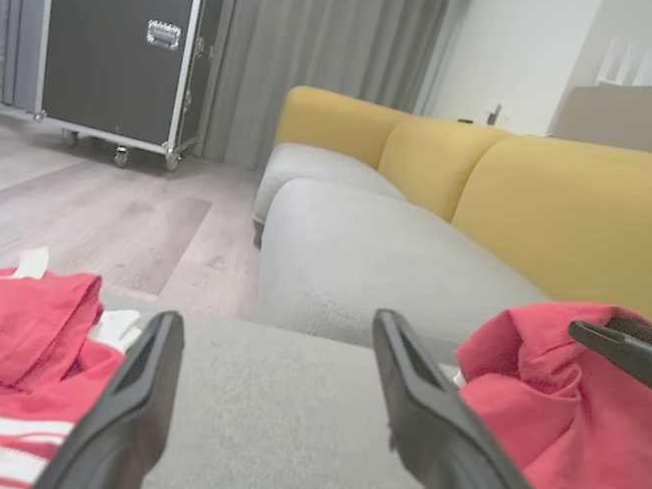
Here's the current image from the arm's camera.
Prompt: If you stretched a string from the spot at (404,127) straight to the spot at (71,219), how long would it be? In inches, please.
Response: 67.6 in

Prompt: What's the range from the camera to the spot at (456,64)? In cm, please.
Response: 311.4 cm

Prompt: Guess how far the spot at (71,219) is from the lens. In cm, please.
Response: 160.5 cm

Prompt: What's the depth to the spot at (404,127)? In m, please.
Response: 2.637 m

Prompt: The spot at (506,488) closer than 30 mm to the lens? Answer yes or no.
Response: no

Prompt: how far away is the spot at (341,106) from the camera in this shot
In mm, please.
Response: 2844 mm

